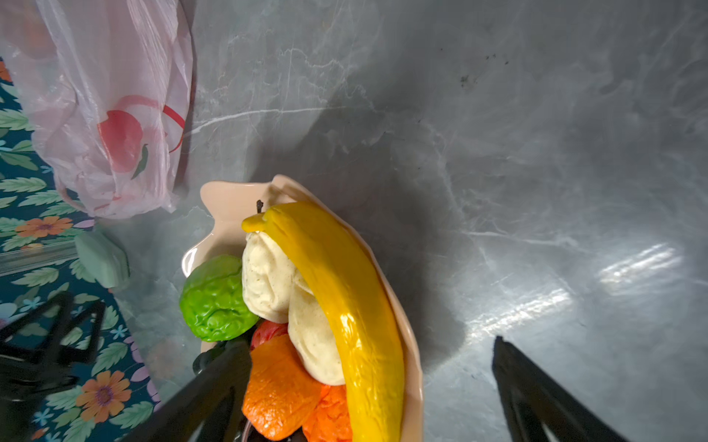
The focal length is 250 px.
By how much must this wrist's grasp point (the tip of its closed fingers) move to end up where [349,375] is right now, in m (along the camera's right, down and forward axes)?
(-0.009, 0.026, 0.030)

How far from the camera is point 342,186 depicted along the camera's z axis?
21.2cm

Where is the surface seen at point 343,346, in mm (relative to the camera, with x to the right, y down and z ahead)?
(-13, 61, 121)

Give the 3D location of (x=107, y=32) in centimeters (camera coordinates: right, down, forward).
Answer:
(-23.9, -15.3, 22.6)

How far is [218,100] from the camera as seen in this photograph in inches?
11.07

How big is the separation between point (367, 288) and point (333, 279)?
18mm

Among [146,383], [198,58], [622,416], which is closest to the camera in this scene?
[622,416]

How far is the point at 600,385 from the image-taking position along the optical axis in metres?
0.143

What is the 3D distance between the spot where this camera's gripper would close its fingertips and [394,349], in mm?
39

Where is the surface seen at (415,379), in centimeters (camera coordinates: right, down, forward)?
(2.6, 9.0, 14.4)

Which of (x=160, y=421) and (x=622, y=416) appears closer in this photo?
(x=160, y=421)

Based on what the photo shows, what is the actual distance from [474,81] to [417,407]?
7.18 inches

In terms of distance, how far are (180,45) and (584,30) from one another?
35.5cm

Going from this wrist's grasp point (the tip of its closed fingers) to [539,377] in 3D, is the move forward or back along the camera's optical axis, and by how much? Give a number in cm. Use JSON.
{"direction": "back", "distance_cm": 2.1}

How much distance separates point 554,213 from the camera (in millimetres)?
140

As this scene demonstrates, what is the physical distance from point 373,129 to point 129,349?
93.4 centimetres

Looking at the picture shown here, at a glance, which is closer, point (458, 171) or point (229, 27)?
point (458, 171)

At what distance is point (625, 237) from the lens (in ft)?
0.415

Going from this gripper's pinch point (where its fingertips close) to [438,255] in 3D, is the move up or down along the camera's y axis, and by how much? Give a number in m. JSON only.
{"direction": "up", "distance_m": 0.022}

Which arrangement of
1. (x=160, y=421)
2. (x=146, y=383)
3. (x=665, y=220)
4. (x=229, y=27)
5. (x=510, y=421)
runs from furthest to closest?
(x=146, y=383) > (x=229, y=27) > (x=665, y=220) > (x=510, y=421) > (x=160, y=421)

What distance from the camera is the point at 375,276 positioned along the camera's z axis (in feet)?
0.430

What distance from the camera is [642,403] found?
134mm

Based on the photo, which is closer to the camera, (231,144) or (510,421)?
(510,421)

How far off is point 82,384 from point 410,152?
95.1 centimetres

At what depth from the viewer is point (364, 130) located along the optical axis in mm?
192

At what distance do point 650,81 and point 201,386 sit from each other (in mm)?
209

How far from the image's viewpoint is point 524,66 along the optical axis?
13.5cm
